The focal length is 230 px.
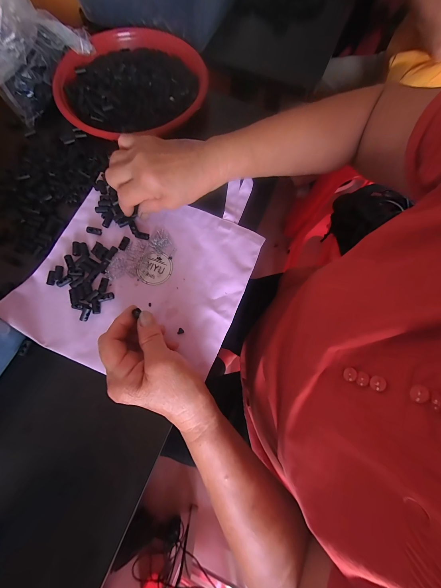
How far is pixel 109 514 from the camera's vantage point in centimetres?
44.7

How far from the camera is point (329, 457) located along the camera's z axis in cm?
18.5

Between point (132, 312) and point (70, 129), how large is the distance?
33.2 cm

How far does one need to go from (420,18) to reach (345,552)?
0.899 meters

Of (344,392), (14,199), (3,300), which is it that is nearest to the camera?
(344,392)

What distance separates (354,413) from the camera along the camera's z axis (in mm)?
186

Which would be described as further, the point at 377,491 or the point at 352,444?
the point at 352,444

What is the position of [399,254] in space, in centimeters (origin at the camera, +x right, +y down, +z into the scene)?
(15.8, -3.5, 20.0)

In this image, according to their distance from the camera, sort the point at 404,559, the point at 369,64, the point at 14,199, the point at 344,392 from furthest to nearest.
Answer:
the point at 369,64, the point at 14,199, the point at 344,392, the point at 404,559

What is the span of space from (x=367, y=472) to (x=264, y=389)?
145 millimetres

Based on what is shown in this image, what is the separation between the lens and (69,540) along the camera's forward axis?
1.231ft

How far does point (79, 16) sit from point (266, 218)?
2.683ft

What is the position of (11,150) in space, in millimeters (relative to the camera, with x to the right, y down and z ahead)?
(-315, -216, 343)

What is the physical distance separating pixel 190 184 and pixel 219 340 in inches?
7.57

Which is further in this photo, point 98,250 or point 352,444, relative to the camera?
point 98,250

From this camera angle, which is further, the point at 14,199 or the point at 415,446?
the point at 14,199

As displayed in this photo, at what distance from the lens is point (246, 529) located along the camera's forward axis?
0.720ft

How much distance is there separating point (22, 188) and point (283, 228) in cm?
97.9

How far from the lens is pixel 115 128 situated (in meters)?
0.361

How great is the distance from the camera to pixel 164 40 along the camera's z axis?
391 millimetres

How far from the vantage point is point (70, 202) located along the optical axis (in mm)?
326

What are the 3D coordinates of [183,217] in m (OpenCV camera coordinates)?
(-0.053, -0.109, 0.325)

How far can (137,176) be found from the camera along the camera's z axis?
0.807 ft
